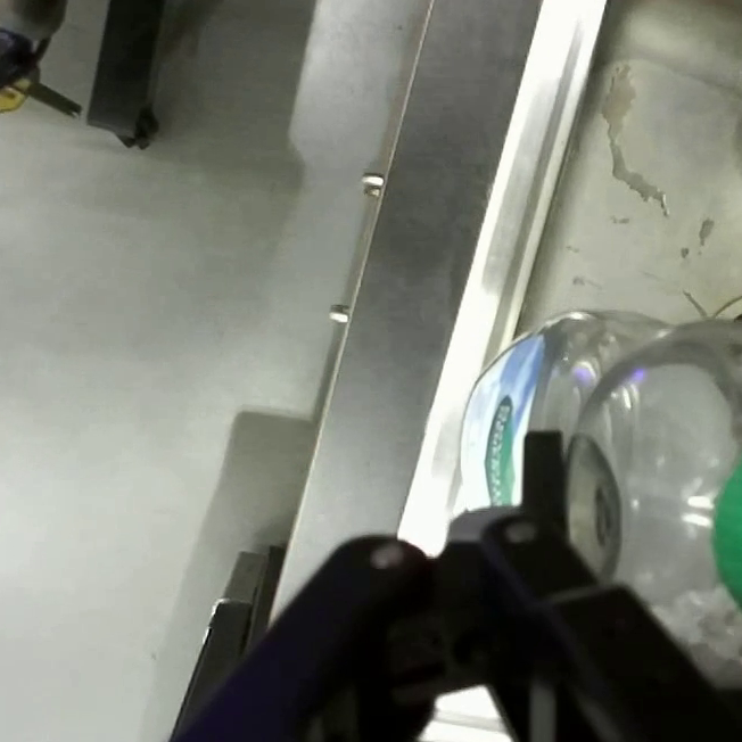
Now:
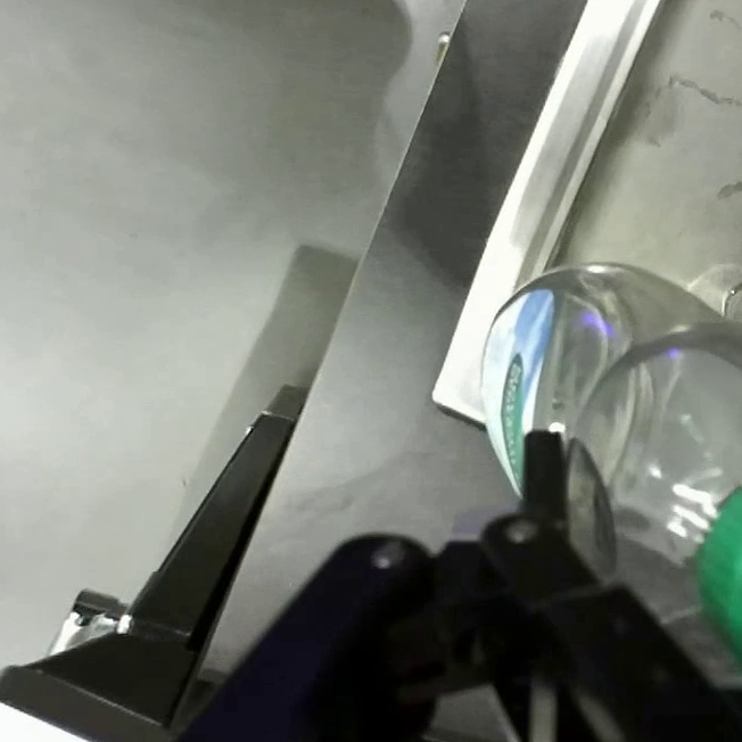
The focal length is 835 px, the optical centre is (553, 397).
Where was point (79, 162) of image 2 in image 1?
[11, 367]
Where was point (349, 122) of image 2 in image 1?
[273, 290]
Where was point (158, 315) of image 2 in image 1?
[108, 500]
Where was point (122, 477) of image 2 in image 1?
[90, 661]
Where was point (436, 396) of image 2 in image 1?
hidden
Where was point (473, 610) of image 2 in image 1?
on the gripper
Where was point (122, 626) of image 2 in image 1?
out of view
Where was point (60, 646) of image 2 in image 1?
out of view
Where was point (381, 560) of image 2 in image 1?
on the gripper
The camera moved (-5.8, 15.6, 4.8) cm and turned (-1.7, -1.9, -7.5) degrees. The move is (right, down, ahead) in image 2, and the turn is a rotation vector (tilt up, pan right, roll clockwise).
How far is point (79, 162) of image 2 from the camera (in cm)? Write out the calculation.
Same point in image 1: (11, 367)
Lens distortion: small
With the camera's turn undone = (11, 367) rotated by (1.7, 1.9, 7.5) degrees = (58, 276)
Disparity in y = 276 − 162 = 114 px
Pixels from centre = 276 − 397 = -121 px
Depth = (focal length × move down − pixels from centre × move ahead) / disparity = (835 × 15.6 − (-121) × 4.8) / 114 = (13026 − (-580.8)) / 114 = 13606.8 / 114 = 119.4 cm
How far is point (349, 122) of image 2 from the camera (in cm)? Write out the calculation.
Same point in image 1: (273, 290)
Lens distortion: small
With the camera's turn undone = (273, 290) rotated by (1.7, 1.9, 7.5) degrees = (320, 232)
Disparity in y = 232 − 122 = 110 px
Pixels from centre = 232 − 397 = -165 px
Depth = (focal length × move down − pixels from centre × move ahead) / disparity = (835 × 15.6 − (-165) × 4.8) / 110 = (13026 − (-792)) / 110 = 13818 / 110 = 125.6 cm
